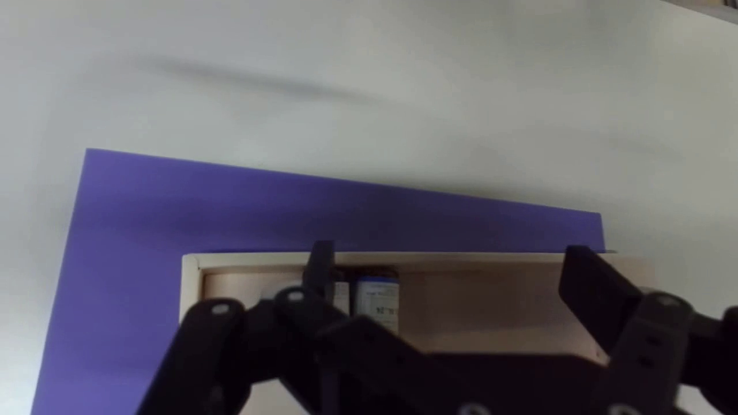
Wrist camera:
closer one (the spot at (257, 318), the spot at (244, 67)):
The spot at (257, 318).
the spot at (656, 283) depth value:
312 millimeters.
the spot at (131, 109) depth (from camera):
217 millimeters.
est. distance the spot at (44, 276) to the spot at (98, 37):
124 millimeters.
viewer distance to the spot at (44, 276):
187 millimeters.
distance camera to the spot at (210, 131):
228 millimeters.
